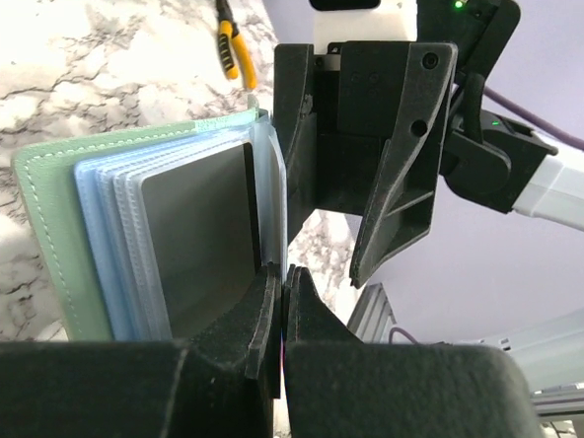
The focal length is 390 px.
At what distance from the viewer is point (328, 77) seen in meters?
0.23

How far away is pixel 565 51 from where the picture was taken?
550 millimetres

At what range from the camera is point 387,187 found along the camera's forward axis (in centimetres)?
17.9

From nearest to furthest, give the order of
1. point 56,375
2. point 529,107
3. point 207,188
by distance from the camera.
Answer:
point 56,375
point 207,188
point 529,107

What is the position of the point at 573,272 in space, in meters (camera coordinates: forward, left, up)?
(0.627, -0.473, -0.090)

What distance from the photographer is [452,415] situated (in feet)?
0.10

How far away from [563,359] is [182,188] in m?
0.39

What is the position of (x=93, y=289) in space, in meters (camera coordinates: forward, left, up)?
(0.126, 0.065, -0.023)

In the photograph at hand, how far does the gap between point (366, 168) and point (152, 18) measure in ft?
0.93

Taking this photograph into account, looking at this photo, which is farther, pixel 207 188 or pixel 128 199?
pixel 207 188

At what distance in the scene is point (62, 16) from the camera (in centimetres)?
28.4

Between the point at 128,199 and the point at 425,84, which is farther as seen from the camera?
the point at 425,84

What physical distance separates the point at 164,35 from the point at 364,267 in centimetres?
33.8

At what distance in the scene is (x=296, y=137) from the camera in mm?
207

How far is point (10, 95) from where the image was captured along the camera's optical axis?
23.2cm

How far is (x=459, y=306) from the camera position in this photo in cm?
71.7

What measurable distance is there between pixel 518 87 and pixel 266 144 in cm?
58.4

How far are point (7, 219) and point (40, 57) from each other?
0.383 feet

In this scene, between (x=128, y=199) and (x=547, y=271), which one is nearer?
(x=128, y=199)

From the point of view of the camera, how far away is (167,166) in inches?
4.98

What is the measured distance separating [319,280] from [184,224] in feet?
1.36

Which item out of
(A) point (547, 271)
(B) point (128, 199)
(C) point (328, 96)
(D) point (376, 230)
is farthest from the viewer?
(A) point (547, 271)

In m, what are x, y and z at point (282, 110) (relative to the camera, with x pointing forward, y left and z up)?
(0.214, 0.005, 0.059)
